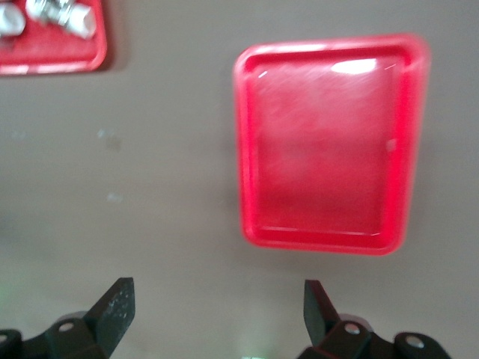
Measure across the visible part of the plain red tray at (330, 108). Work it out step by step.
True span ≈ 33.4 cm
Edge pixels: (331, 40), (331, 250)
Span in the image = 250 − 40 = 210 px
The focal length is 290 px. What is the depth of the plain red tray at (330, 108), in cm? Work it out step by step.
Depth = focal length × true span ÷ span in the image = 290 × 33.4 ÷ 210 = 46.1 cm
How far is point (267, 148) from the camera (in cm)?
49.7
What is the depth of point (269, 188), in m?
0.52
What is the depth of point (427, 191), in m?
0.46
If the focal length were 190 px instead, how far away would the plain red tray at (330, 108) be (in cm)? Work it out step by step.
Depth = focal length × true span ÷ span in the image = 190 × 33.4 ÷ 210 = 30.2 cm
